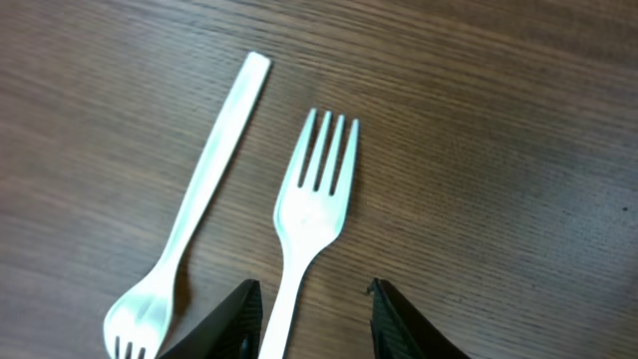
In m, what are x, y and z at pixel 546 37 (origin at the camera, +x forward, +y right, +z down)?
(0.124, 0.088, -0.056)

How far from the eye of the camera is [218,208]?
145 mm

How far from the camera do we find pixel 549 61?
126 mm

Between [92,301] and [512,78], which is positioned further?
[92,301]

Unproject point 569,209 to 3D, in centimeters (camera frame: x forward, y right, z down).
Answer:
(13.8, 10.8, 1.3)

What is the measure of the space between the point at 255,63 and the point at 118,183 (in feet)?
0.271

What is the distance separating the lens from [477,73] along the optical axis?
128 millimetres

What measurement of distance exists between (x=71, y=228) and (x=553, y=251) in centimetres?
22.1

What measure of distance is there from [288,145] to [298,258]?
4.8 cm

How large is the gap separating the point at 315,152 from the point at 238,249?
0.059 m

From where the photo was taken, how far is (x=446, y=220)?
142mm

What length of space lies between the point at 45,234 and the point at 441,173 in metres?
0.185

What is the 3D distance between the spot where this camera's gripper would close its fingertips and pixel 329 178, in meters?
0.047

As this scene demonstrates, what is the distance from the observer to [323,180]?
126mm

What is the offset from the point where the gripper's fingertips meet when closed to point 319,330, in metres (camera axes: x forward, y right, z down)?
(0.061, 0.001, 0.039)

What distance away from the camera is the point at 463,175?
13.7cm

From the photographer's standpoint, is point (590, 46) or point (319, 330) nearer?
point (590, 46)

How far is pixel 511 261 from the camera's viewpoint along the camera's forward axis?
14.4cm

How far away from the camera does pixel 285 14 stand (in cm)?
12.7

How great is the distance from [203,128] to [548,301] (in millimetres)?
174

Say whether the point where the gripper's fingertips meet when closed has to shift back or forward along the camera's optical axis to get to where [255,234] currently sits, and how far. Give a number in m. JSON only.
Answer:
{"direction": "forward", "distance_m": 0.052}

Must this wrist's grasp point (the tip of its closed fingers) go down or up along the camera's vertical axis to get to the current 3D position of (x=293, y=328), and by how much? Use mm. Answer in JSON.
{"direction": "down", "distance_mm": 38}

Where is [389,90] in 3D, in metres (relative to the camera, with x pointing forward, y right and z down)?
(0.131, 0.028, -0.037)

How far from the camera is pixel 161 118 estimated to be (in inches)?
5.42

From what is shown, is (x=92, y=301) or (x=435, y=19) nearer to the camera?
(x=435, y=19)
